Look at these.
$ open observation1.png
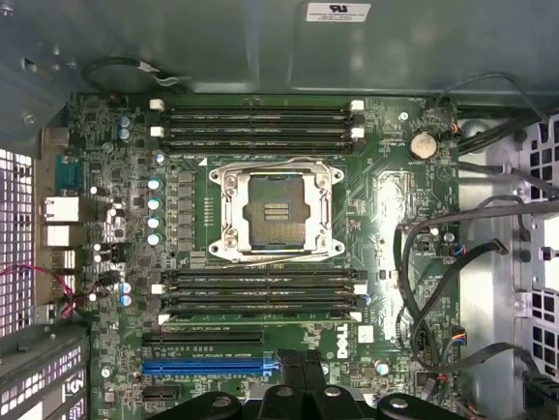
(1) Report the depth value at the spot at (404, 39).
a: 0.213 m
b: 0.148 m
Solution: a: 0.213 m
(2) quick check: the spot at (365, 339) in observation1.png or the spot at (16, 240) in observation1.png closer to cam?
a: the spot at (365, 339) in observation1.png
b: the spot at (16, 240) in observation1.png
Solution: b: the spot at (16, 240) in observation1.png
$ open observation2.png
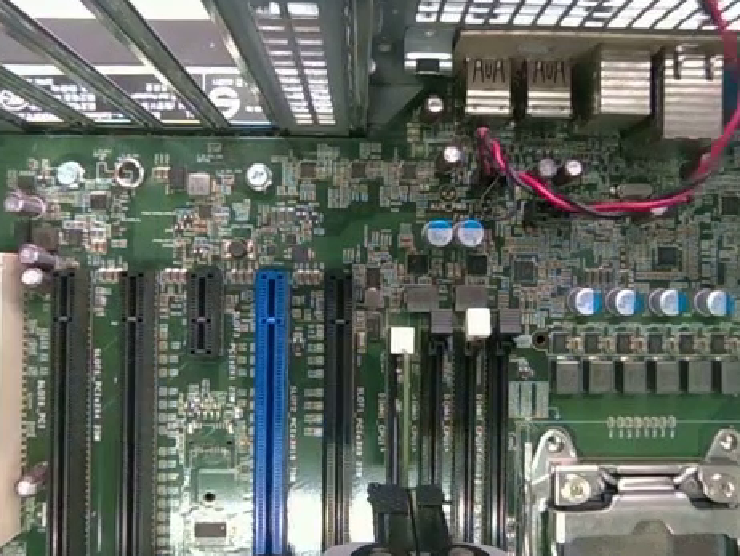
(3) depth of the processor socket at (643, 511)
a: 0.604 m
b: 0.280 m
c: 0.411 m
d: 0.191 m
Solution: d: 0.191 m
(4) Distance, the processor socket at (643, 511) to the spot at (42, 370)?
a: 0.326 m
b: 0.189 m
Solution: b: 0.189 m
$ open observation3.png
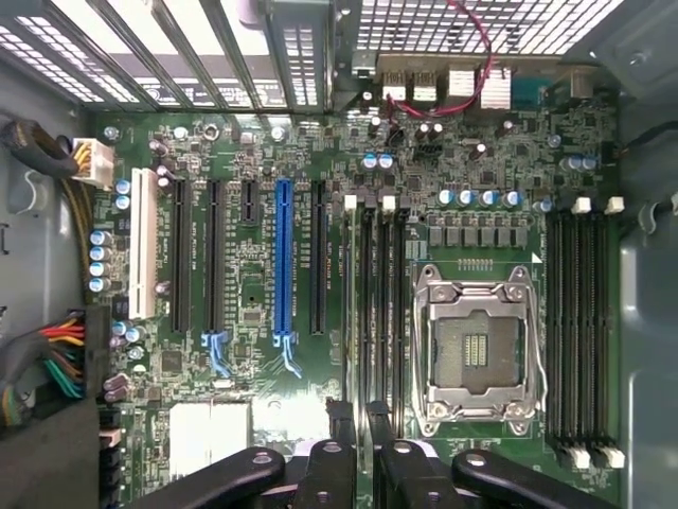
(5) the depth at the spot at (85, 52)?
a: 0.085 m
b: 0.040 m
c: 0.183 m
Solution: c: 0.183 m
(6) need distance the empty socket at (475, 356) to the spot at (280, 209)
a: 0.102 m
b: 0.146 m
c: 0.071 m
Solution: b: 0.146 m
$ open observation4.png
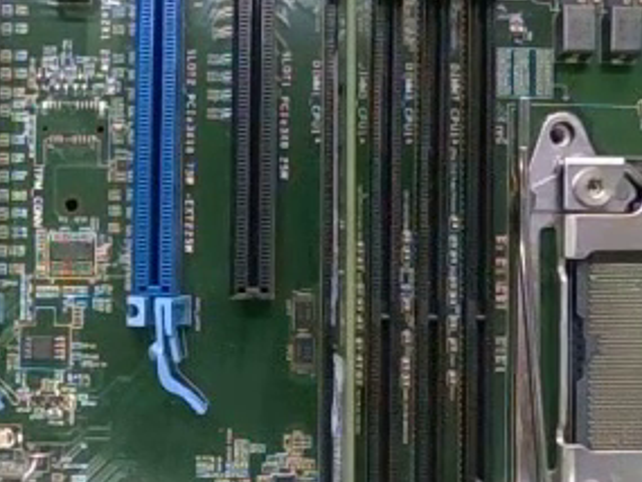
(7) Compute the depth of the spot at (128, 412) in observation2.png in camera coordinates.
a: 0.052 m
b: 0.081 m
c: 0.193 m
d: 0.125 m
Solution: c: 0.193 m
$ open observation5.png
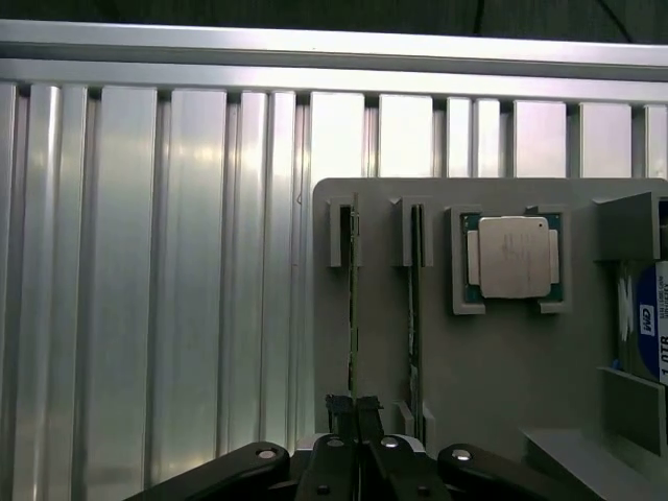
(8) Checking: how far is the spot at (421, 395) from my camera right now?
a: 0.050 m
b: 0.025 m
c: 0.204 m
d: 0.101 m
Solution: c: 0.204 m
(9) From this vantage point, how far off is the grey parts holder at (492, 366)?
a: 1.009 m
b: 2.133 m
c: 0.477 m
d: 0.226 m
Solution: d: 0.226 m
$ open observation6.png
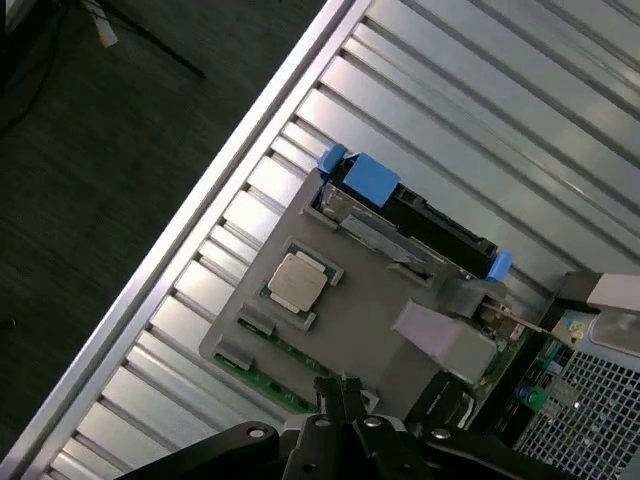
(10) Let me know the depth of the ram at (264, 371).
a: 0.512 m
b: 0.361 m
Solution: b: 0.361 m
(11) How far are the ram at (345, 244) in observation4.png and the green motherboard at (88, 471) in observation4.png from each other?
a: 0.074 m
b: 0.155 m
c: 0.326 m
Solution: a: 0.074 m
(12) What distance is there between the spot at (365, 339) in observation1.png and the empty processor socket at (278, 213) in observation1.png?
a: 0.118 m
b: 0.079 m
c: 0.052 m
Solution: a: 0.118 m
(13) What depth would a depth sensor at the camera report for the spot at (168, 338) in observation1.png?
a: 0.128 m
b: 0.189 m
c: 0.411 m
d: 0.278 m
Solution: d: 0.278 m
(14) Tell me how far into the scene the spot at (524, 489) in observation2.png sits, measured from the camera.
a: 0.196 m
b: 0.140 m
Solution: a: 0.196 m
